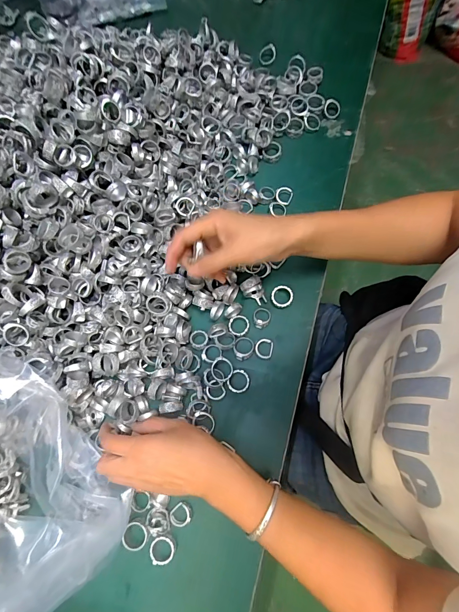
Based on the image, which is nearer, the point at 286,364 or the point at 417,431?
the point at 417,431

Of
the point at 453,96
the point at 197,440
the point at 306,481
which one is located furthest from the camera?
the point at 453,96

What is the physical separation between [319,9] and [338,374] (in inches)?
24.87

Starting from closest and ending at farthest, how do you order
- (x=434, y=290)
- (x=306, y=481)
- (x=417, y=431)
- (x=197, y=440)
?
1. (x=417, y=431)
2. (x=434, y=290)
3. (x=197, y=440)
4. (x=306, y=481)

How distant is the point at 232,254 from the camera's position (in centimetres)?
31.0

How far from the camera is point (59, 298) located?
354 millimetres

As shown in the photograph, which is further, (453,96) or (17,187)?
(453,96)

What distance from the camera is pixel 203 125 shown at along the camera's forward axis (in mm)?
465

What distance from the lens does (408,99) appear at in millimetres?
1387

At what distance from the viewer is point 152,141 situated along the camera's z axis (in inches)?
16.61

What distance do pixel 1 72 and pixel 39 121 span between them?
70mm

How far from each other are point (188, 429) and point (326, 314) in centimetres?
32.9

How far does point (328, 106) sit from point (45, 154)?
0.383 m

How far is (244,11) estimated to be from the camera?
557 millimetres

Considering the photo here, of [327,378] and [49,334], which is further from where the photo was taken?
[327,378]

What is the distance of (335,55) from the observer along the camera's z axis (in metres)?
0.557

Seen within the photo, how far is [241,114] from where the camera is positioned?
1.574ft

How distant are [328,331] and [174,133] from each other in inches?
14.32

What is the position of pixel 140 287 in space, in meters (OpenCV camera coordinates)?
(-0.102, -0.019, 0.378)

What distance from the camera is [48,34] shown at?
1.405 feet

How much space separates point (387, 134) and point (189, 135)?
49.01 inches

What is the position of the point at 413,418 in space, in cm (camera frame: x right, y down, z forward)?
(12.8, 7.9, 21.5)

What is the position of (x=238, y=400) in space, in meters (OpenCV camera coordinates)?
(0.012, 0.114, 0.377)
